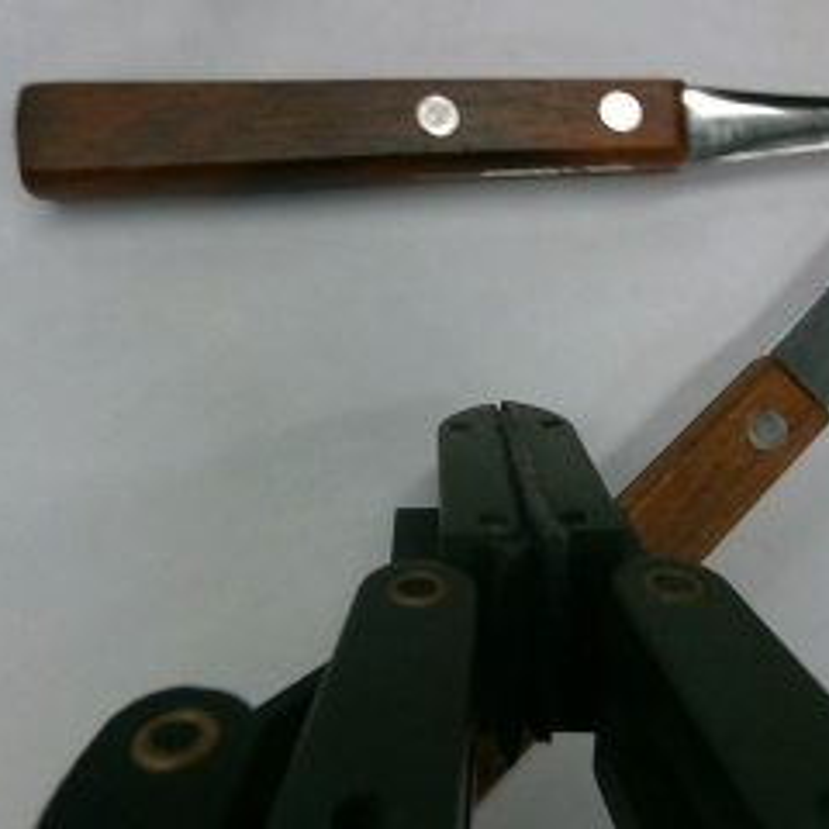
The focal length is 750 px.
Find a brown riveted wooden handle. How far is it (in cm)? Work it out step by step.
Pixel: (115, 139)
Edge pixels: (18, 142), (681, 133)
Apparent size = sqrt((681 - 18)^2 + (142 - 133)^2) = 663 px
Real size: about 9.7 cm
Distance = focal length * real size / apparent size = 750 * 9.7 / 663 = 11.0 cm
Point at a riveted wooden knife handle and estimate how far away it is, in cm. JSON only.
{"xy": [720, 464], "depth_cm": 9.6}
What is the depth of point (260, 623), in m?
0.112
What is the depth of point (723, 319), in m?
0.118
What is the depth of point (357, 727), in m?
0.053
